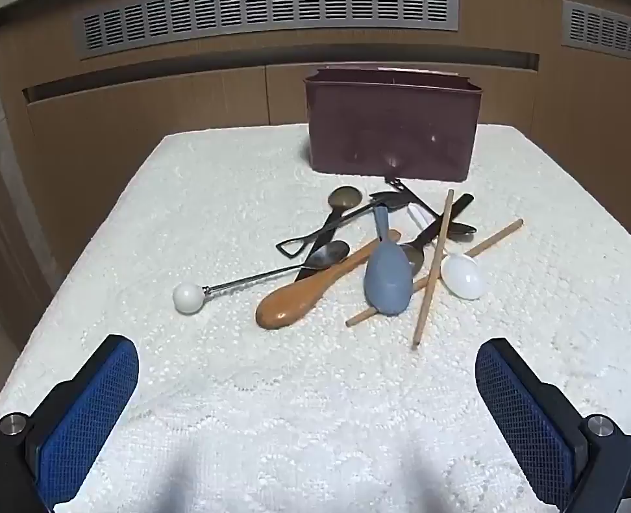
pixel of the white spoon: (463, 275)
white ball position in the image: (191, 298)
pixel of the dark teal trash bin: No dark teal trash bin visible.
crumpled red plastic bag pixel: Crumpled red plastic bag not found.
pixel of the brown wooden spoon: (296, 303)
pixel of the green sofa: No green sofa in this image.
dark maroon holder box position in the image: (391, 124)
